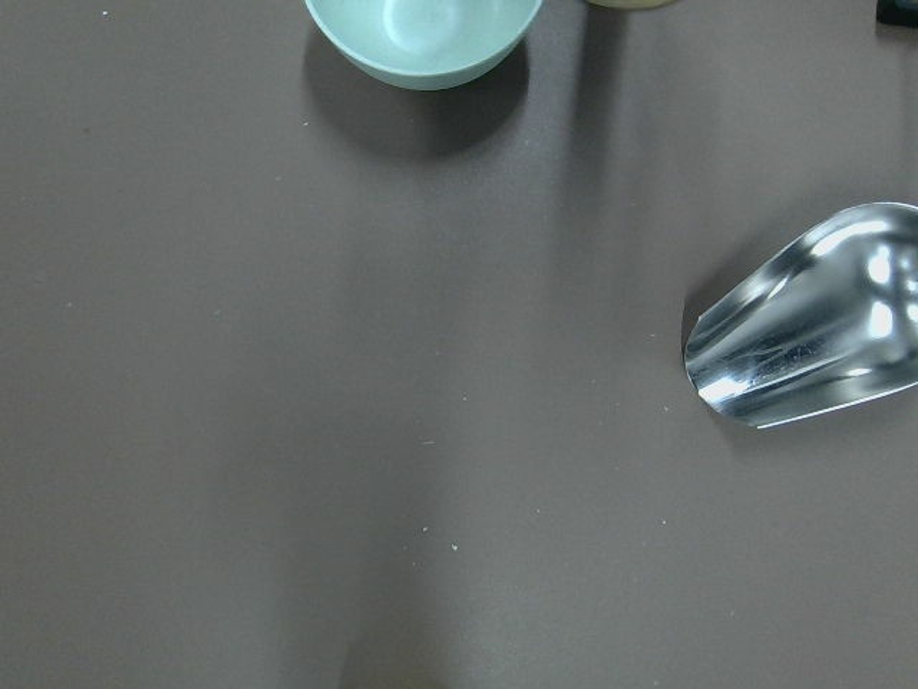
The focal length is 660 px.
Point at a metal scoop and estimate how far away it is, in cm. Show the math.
Pixel: (814, 336)
Edges: (789, 244), (834, 407)
Apparent span = sqrt((834 - 789)^2 + (407 - 244)^2) = 169 px
Physical span: about 9.2 cm
Distance from the camera = focal length * physical span / apparent span = 660 * 9.2 / 169 = 35.9 cm
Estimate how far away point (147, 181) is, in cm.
39.6
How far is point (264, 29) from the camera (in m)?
0.406
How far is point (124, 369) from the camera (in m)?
0.385
